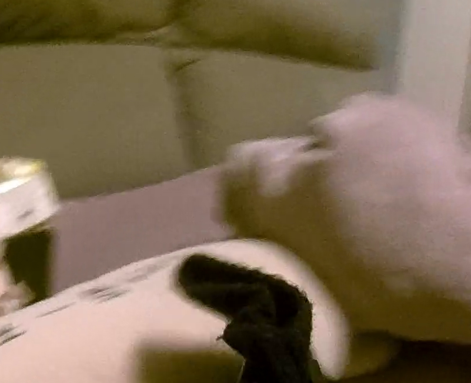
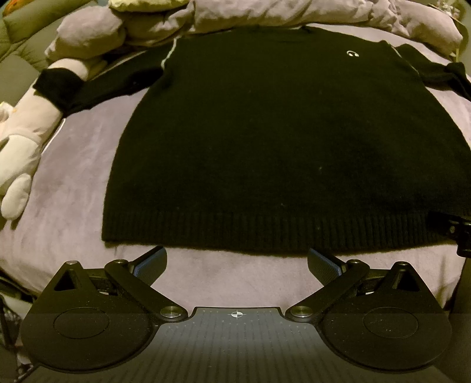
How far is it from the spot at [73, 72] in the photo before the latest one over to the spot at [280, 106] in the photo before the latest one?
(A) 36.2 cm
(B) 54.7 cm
(B) 54.7 cm
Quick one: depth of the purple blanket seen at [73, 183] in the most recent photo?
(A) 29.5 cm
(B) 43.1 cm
(A) 29.5 cm
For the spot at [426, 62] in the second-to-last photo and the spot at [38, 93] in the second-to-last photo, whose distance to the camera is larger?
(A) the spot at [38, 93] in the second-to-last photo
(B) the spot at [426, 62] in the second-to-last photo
(B) the spot at [426, 62] in the second-to-last photo
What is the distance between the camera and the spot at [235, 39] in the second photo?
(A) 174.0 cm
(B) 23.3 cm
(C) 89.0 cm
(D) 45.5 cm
(D) 45.5 cm
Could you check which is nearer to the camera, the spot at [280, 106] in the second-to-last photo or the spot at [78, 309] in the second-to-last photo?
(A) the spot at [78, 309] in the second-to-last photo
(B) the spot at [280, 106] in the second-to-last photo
(A) the spot at [78, 309] in the second-to-last photo
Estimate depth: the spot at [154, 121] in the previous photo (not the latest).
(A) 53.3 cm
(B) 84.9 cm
(B) 84.9 cm
